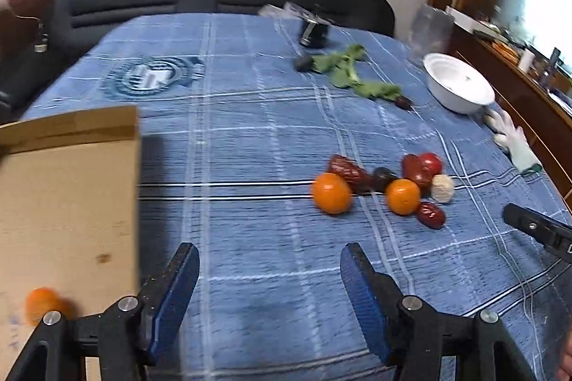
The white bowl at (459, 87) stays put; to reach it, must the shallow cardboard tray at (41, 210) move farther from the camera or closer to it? Farther.
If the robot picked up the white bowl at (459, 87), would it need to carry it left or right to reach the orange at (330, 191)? Left.
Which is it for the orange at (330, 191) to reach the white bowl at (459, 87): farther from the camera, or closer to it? Farther.
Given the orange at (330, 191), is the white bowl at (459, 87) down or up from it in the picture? Up.
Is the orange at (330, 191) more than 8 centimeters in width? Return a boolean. False
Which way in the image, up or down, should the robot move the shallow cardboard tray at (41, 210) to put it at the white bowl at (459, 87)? Up.
